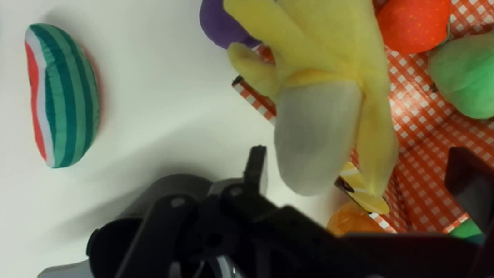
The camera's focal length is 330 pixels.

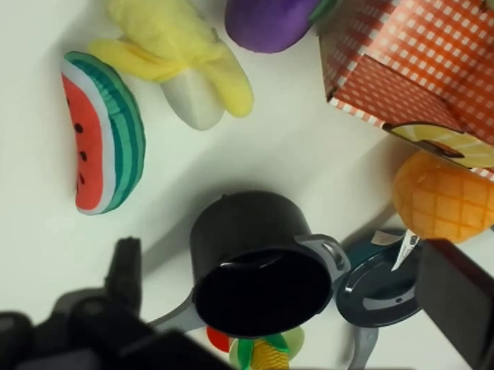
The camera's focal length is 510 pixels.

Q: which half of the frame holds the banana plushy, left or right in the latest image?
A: left
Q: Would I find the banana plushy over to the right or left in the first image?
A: right
